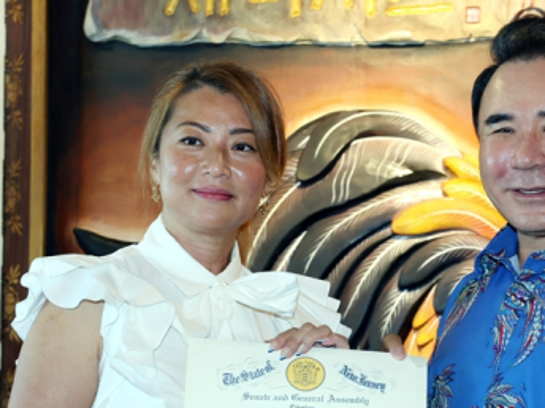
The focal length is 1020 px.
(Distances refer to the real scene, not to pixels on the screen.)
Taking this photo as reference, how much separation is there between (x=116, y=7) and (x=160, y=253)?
1.50m

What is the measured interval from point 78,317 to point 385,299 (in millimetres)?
1391

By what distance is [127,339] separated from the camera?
1.89 meters

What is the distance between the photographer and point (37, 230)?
10.9 ft

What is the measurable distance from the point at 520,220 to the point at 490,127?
194 mm

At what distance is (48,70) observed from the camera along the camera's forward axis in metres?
3.37

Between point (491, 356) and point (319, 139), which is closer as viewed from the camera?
point (491, 356)

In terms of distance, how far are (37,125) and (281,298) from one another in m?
1.56

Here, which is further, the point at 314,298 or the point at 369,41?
the point at 369,41

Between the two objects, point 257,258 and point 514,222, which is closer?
point 514,222

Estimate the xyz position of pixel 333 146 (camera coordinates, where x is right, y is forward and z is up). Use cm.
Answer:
(19, 320, 18)

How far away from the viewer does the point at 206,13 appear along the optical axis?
3.33 meters

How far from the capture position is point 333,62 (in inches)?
127

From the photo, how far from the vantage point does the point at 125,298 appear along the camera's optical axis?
1920 mm

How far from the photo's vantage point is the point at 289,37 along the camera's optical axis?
3.27m

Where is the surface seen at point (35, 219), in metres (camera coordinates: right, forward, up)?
(-0.75, 3.34, -0.05)

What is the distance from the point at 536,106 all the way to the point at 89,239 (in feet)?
5.97

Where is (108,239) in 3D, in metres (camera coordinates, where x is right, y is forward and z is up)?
(-0.52, 3.33, -0.11)

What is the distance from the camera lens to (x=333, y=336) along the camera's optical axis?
1.89 meters

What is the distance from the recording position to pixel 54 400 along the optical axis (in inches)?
73.9

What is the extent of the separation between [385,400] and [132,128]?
1.80 m
